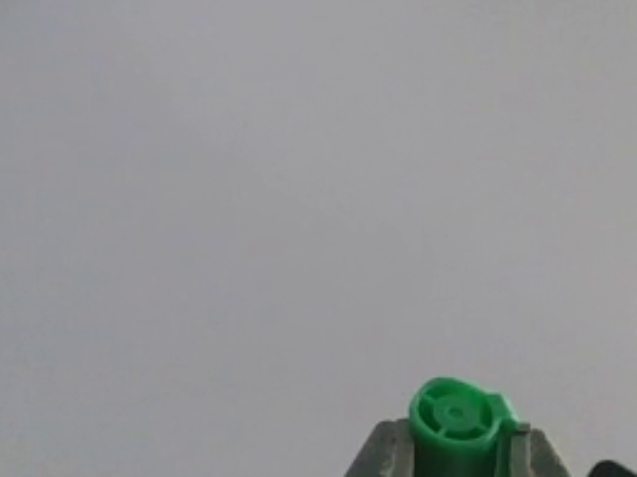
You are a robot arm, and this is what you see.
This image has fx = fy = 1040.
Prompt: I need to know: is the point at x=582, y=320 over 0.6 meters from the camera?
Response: yes

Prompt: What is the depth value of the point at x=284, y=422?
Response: 0.865 meters

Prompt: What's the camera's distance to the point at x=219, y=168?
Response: 0.921 meters

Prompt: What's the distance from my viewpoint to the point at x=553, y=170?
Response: 0.902 meters

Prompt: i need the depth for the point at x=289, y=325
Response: 0.884 meters

